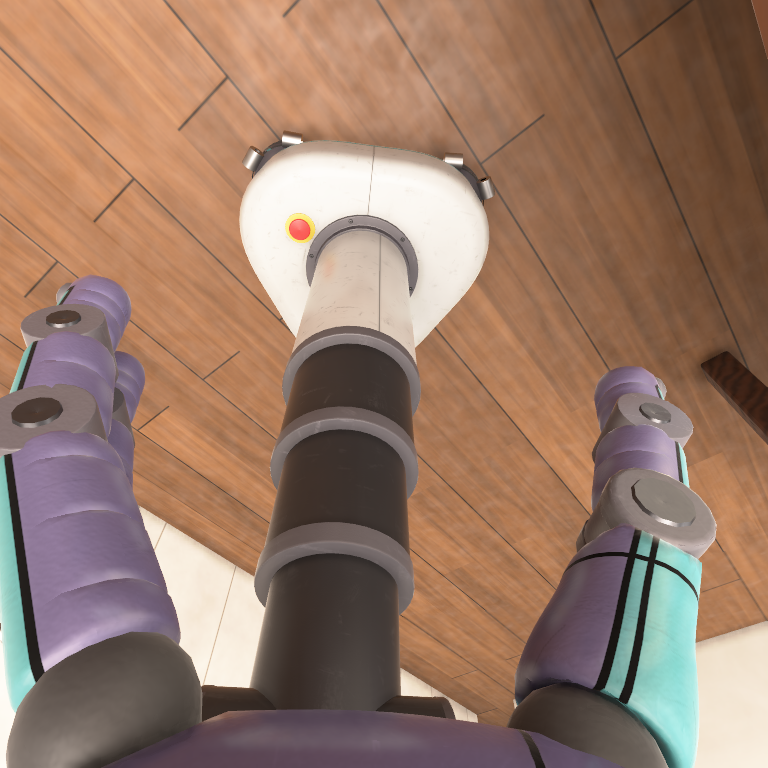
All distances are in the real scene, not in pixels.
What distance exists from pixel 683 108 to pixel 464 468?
0.992 m

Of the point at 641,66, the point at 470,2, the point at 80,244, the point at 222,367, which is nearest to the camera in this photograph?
the point at 470,2

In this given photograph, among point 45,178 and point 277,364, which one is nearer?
point 45,178

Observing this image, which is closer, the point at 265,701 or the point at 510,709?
the point at 265,701

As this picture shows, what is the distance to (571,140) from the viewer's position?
94.6cm

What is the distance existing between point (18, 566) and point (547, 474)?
5.079 ft

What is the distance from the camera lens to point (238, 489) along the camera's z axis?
151.1 centimetres

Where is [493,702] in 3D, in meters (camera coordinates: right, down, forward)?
(0.533, 1.550, 2.389)

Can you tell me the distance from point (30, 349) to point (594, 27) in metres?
1.068

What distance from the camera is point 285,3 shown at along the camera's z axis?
0.823m

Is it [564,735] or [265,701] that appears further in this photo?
[265,701]

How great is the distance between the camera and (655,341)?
1207 mm

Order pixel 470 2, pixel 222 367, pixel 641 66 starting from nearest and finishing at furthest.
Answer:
1. pixel 470 2
2. pixel 641 66
3. pixel 222 367

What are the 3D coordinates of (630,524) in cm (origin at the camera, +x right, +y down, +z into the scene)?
(3.1, 1.8, 6.1)

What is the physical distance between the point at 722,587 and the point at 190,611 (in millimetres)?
1878

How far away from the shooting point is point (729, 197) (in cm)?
100.8

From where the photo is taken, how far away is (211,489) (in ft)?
4.957

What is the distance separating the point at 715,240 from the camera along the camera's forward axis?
3.478ft

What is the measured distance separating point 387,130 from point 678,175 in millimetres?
588

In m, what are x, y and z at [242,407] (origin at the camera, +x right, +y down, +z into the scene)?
(-0.382, 0.063, 1.324)

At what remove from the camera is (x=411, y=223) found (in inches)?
30.66

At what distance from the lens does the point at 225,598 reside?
1633mm

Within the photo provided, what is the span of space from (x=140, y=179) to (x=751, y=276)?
1.335 meters
